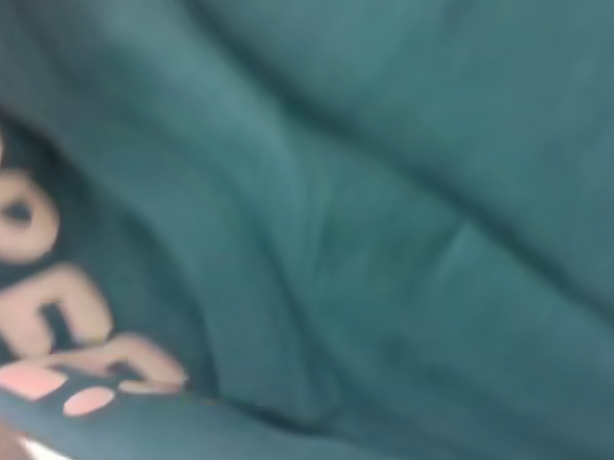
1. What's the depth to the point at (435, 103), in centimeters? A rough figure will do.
It's about 29 cm away.
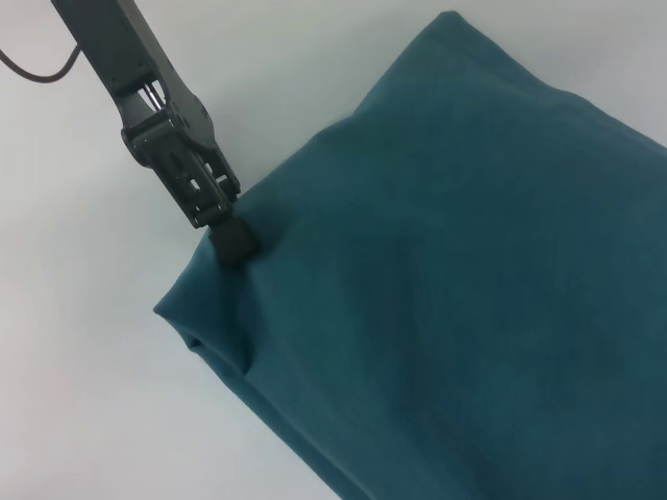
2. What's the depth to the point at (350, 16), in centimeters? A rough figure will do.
It's about 42 cm away.
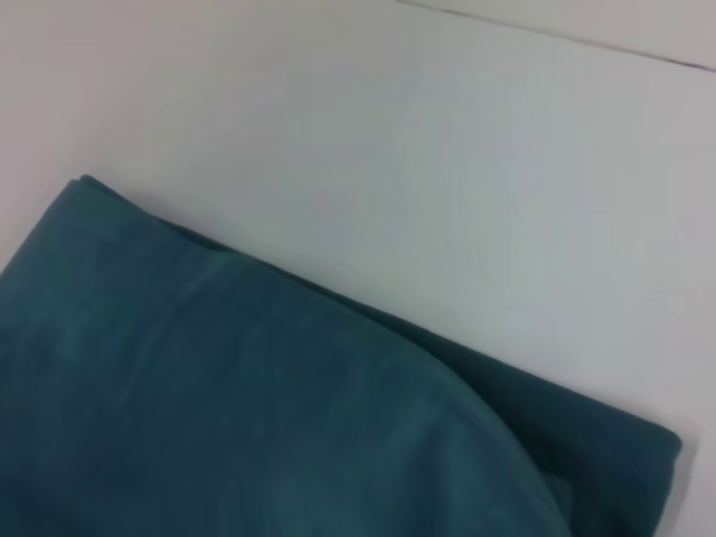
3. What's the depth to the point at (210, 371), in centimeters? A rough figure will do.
It's about 27 cm away.
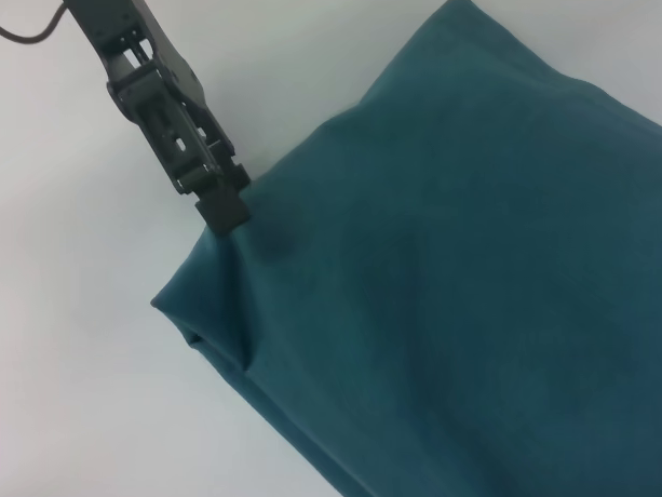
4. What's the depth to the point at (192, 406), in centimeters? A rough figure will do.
It's about 33 cm away.
